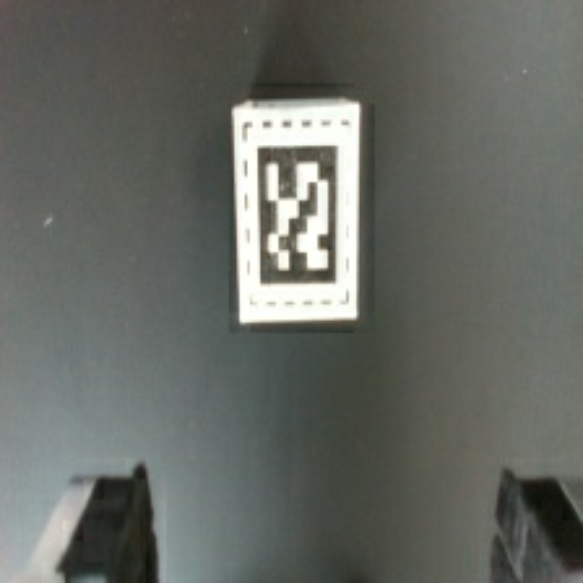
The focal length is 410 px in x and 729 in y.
1. Width of the square tag please.
3.1 centimeters.
2. What is the distance between the camera and the square tag?
10.0 centimeters.
